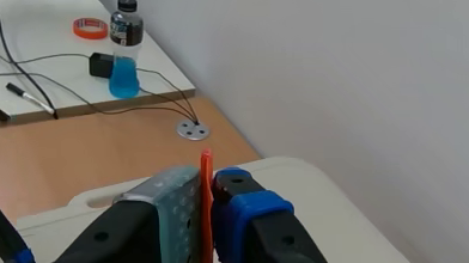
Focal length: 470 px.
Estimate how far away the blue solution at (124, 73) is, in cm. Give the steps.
Real span: about 8.9 cm
Opposite edges: (124, 57), (124, 97)
Span in pixels = 97 - 57 = 40 px
Distance = focal length * real span / span in pixels = 470 * 8.9 / 40 = 104.6 cm
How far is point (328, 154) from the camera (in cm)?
86.2
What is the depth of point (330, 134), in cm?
84.4
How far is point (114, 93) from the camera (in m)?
1.074
